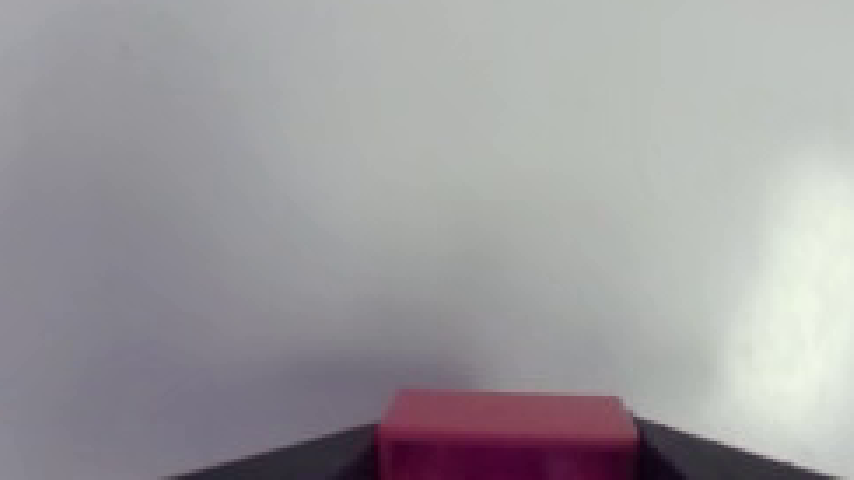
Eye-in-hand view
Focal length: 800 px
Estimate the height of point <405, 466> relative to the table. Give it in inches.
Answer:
Approx. 2.8 in
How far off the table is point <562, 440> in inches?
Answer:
Approx. 2.8 in
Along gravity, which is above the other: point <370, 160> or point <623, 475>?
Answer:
Point <623, 475>
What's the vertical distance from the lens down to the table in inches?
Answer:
Approx. 6.3 in
